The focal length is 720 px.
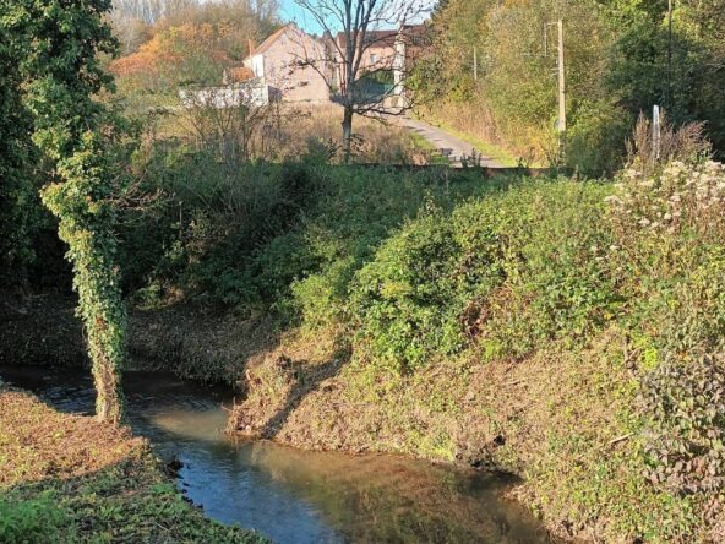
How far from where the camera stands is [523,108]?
31.0 metres

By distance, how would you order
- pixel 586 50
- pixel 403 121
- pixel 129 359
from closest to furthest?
pixel 129 359 → pixel 586 50 → pixel 403 121

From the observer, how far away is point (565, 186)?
1350 centimetres

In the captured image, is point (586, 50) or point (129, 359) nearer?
point (129, 359)

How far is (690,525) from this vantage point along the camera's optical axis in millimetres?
7912

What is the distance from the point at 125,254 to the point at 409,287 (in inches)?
372

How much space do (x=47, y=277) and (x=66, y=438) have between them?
10925 mm

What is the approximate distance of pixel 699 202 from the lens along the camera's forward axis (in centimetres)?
1086

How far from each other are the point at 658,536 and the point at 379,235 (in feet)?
27.3

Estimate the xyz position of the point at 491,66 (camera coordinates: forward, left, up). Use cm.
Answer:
(3509, -626, 996)

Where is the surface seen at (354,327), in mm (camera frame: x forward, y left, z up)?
(13809, 156, -1073)

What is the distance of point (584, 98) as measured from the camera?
28364 mm

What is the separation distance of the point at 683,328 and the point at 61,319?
14.8 metres

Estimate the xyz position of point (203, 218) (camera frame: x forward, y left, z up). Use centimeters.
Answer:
(1797, 401, 135)

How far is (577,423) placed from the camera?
10015 millimetres

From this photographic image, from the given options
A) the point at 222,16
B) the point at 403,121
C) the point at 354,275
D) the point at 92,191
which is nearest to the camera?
the point at 92,191

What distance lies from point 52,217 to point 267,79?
33.4 ft

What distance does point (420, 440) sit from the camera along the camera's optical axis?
11554 mm

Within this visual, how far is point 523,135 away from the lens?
32.1 meters

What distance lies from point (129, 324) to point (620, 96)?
18.8 meters

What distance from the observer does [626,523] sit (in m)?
8.53

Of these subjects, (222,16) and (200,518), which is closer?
(200,518)

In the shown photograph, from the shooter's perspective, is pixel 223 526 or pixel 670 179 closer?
pixel 223 526
